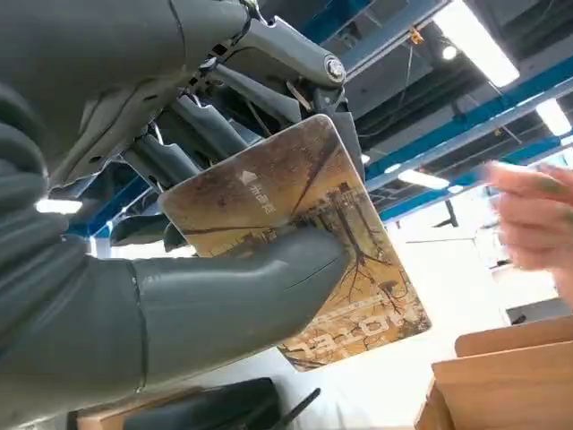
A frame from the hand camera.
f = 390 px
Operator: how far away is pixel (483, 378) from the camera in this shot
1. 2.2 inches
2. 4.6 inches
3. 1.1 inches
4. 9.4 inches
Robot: 4
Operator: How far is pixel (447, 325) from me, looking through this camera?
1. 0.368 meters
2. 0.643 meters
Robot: 1
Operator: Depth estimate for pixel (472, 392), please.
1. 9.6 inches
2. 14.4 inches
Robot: 1
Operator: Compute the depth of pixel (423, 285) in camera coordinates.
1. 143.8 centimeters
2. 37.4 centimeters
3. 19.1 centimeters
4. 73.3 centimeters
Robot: 2
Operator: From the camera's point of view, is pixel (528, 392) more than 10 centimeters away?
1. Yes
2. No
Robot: 1
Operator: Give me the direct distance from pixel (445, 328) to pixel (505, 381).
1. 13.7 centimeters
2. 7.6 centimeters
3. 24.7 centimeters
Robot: 1
